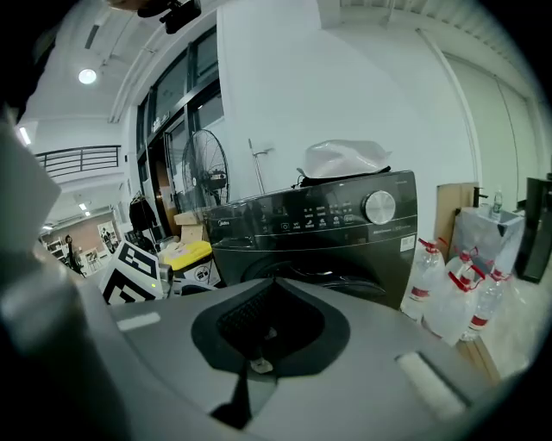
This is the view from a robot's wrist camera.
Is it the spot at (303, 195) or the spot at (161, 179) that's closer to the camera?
spot at (303, 195)
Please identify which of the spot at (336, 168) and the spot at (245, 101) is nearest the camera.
spot at (336, 168)
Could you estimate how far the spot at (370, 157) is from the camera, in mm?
225
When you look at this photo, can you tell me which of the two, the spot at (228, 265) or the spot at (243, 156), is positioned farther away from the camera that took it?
spot at (243, 156)
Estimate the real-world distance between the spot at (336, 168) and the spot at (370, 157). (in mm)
79
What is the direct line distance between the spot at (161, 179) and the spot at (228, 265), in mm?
3228
